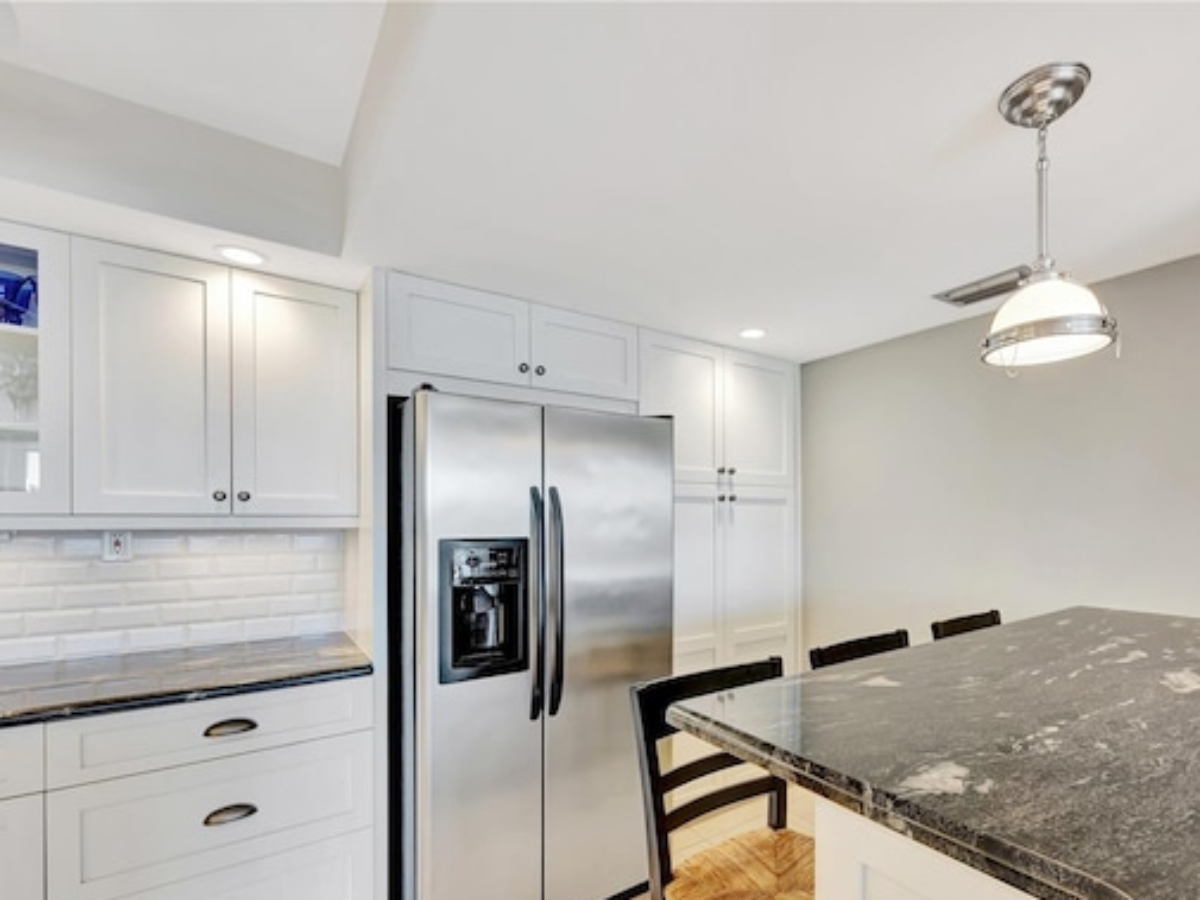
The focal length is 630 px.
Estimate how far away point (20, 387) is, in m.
1.767
